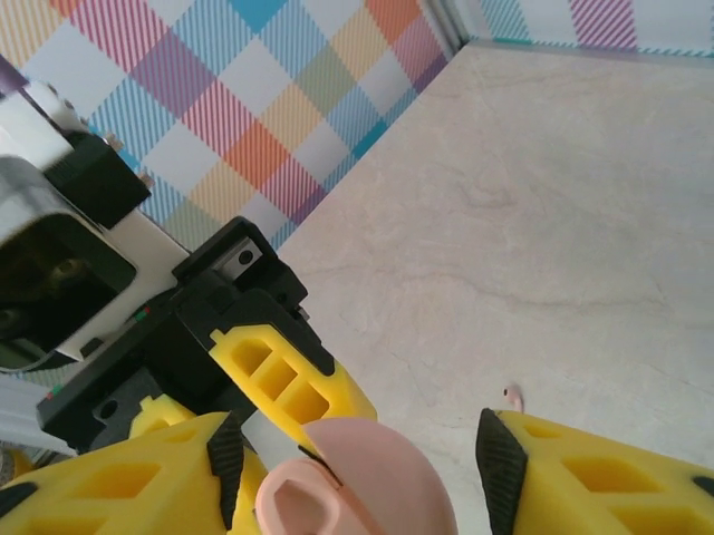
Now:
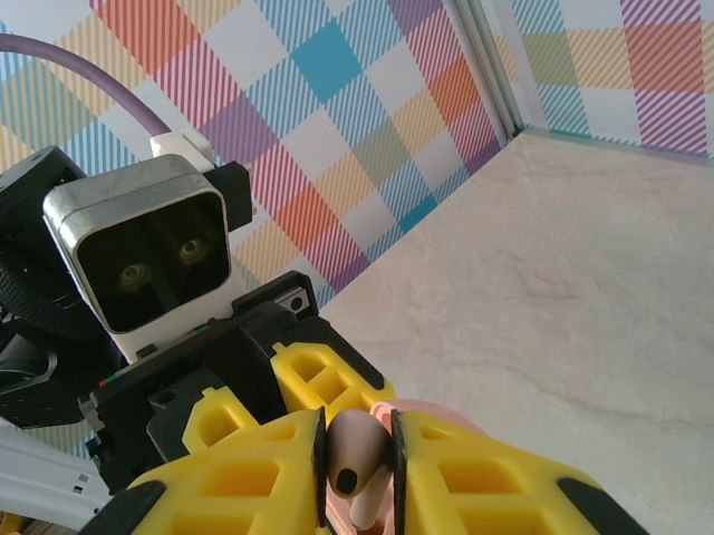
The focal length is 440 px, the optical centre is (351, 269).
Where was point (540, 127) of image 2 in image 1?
[484, 37]
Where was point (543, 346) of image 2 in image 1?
[483, 252]
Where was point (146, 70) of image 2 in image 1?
[61, 13]
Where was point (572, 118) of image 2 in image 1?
[513, 25]
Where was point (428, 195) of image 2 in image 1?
[379, 120]
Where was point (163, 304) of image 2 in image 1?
moved
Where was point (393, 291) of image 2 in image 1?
[348, 218]
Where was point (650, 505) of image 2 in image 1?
[567, 376]
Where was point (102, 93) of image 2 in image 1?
[17, 42]
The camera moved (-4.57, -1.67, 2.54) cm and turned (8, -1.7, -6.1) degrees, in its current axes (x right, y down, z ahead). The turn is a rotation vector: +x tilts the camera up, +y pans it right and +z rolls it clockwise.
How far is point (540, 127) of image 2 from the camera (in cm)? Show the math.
Match in image 1: (484, 37)
Lens distortion: small
Without the rotation = (484, 37) rotated by (-8, 1.7, 6.1) degrees = (510, 124)
Disparity in x = 510 - 540 = -30 px
Pixels from centre = 510 - 351 = 159 px
Depth = (focal length * move right - pixels from centre * move ahead) / disparity = (440 * (-4.57) - 159 * 2.54) / (-30) = (-2010.8 - 403.86) / (-30) = -2414.66 / (-30) = 80.5 cm
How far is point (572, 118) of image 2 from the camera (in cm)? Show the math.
Match in image 1: (513, 25)
Lens distortion: small
Without the rotation = (513, 25) rotated by (-8, 1.7, 6.1) degrees = (538, 115)
Disparity in x = 538 - 572 = -34 px
Pixels from centre = 538 - 351 = 187 px
Depth = (focal length * move right - pixels from centre * move ahead) / disparity = (440 * (-4.57) - 187 * 2.54) / (-34) = (-2010.8 - 474.98) / (-34) = -2485.78 / (-34) = 73.1 cm
